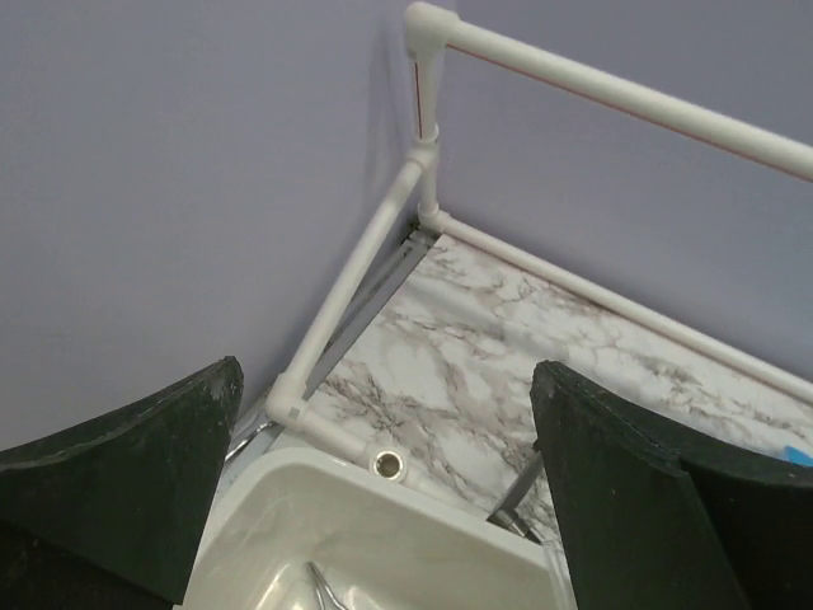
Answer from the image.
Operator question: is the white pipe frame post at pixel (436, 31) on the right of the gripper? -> Yes
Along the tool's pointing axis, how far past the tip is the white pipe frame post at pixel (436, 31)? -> ~15.0 inches
